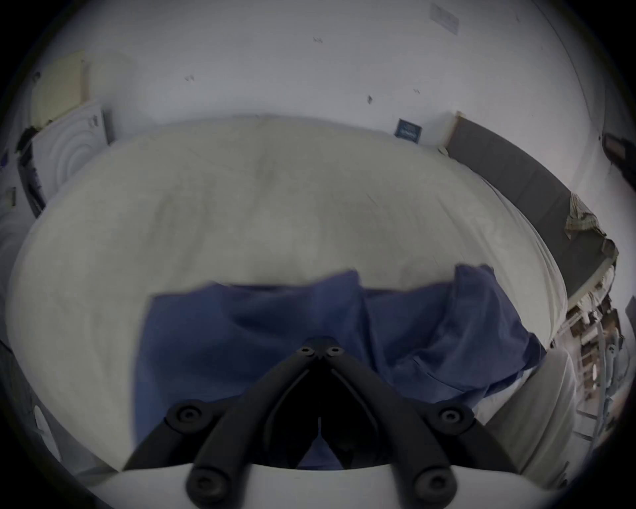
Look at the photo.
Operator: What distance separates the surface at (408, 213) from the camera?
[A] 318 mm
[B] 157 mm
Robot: A
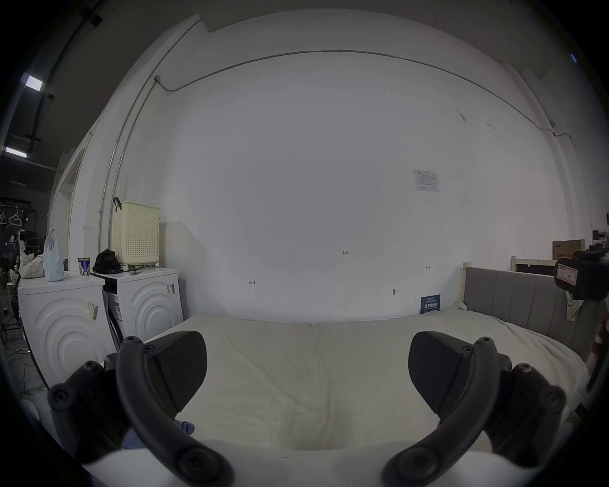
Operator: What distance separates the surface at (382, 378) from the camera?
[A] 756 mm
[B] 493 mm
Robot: B
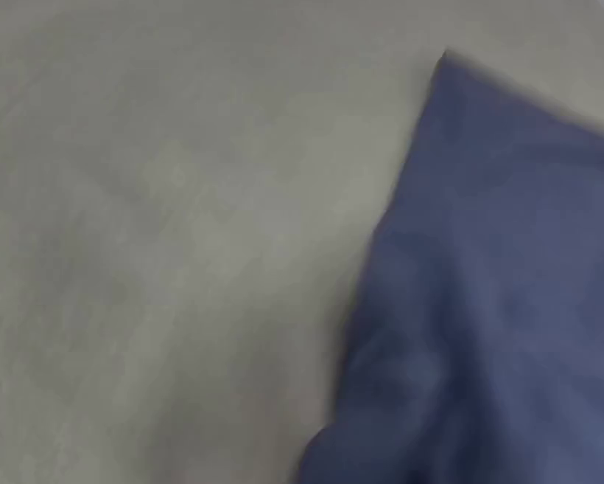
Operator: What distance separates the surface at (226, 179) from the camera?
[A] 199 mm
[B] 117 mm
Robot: A
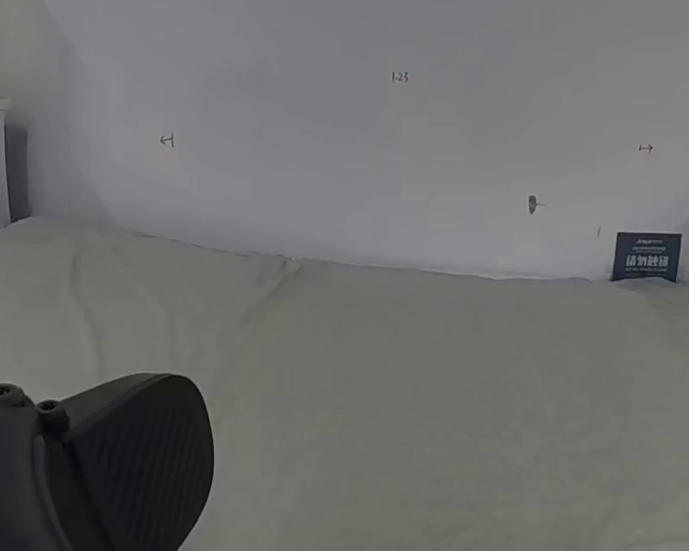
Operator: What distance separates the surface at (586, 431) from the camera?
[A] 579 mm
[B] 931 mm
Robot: A
